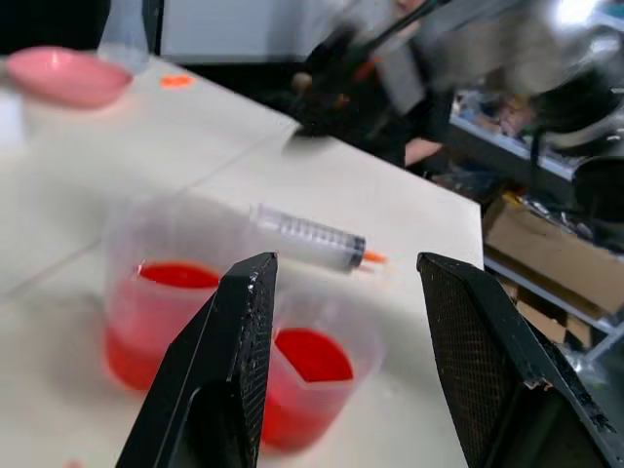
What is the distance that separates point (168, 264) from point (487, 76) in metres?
0.26

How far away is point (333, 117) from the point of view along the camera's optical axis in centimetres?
25.8

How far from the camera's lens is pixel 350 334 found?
27.5 centimetres

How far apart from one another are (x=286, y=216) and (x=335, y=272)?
0.08 m

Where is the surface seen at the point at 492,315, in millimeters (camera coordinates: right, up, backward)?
(32, -14, -67)

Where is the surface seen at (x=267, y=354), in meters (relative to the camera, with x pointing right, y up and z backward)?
(-0.009, -0.026, -0.084)

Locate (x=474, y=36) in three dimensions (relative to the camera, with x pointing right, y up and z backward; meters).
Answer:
(0.100, 0.121, -0.230)

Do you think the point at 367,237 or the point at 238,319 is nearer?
the point at 238,319

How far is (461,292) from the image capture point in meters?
0.08

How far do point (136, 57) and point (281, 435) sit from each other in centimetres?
70.6

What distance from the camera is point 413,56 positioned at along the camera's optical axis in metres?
0.24

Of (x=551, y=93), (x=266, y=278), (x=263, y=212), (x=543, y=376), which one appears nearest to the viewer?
(x=543, y=376)

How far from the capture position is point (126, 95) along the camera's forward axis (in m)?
0.63

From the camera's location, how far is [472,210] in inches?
28.67

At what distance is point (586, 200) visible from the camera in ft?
0.99

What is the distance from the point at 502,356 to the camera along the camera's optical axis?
0.202 ft

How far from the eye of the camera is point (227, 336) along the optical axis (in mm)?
65

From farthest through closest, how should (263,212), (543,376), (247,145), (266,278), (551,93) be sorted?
(247,145) > (263,212) > (551,93) > (266,278) > (543,376)

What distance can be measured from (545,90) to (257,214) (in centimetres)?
28.8

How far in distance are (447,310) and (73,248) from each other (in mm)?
356

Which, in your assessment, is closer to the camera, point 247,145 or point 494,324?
point 494,324

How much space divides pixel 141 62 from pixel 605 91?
2.356 feet

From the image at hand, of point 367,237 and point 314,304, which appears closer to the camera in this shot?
point 314,304
